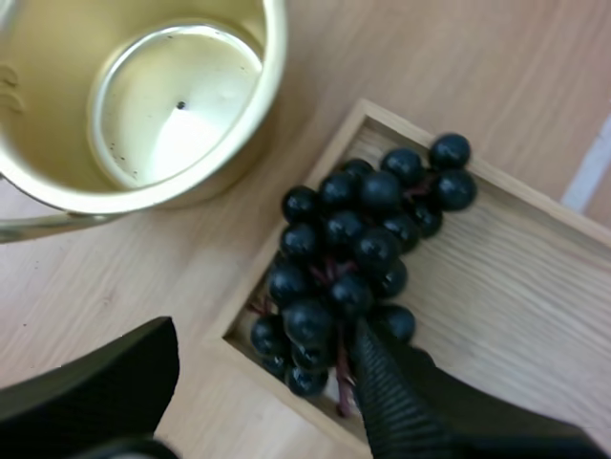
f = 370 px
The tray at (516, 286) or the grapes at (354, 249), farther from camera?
The tray
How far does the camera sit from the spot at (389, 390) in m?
0.084 metres
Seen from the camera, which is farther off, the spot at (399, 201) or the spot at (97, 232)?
The spot at (97, 232)
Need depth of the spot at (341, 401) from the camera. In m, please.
0.192 metres
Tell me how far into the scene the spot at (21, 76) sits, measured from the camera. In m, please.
0.203 metres
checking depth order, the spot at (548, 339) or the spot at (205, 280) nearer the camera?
The spot at (548, 339)
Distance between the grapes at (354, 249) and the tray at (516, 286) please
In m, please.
0.098 metres
